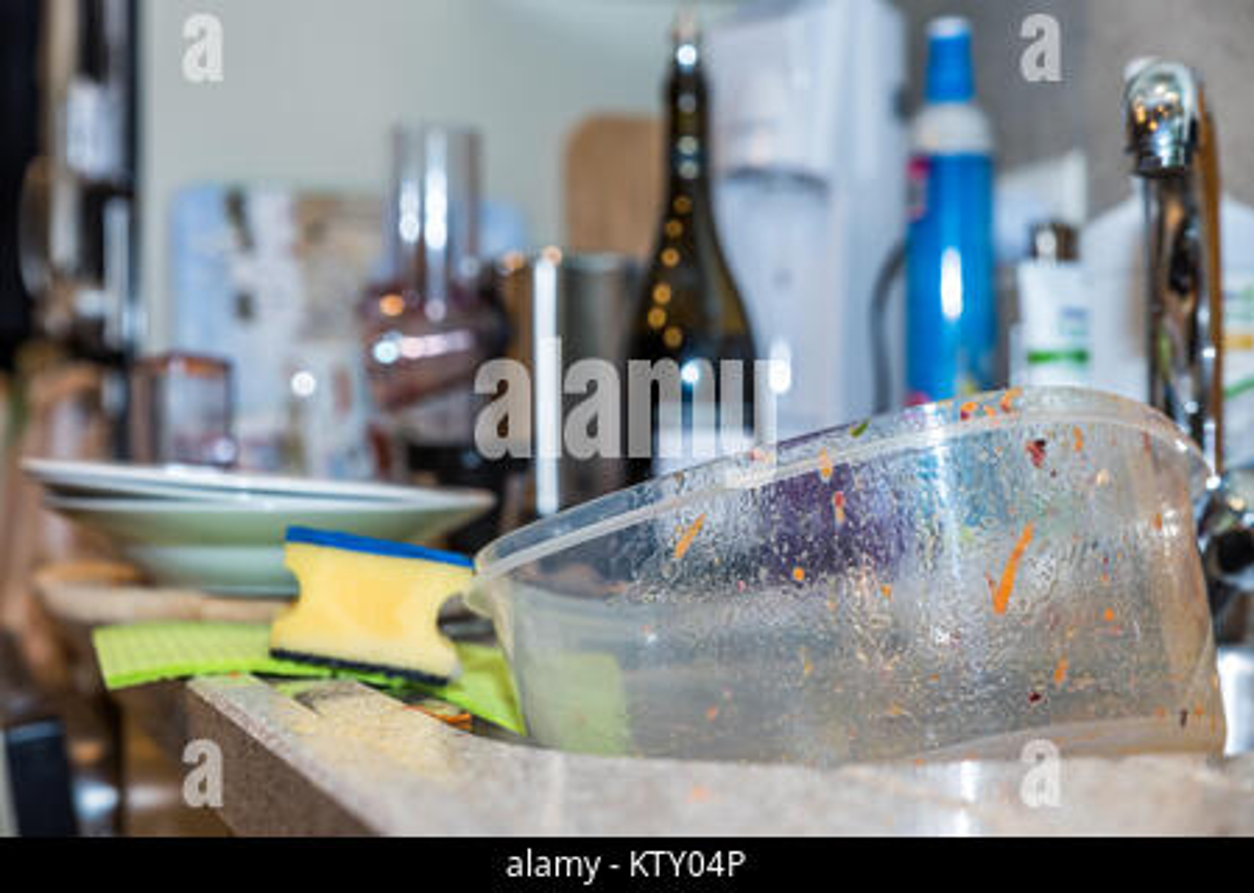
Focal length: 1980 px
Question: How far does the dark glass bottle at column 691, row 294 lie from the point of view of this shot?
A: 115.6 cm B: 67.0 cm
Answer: A

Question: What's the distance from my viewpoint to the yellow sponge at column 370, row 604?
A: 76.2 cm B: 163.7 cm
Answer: A

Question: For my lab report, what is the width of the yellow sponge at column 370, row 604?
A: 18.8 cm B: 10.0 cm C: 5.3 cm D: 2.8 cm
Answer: C

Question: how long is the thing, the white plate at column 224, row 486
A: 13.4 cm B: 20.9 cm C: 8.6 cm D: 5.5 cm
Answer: B

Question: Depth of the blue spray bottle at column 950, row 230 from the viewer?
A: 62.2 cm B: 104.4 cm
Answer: B

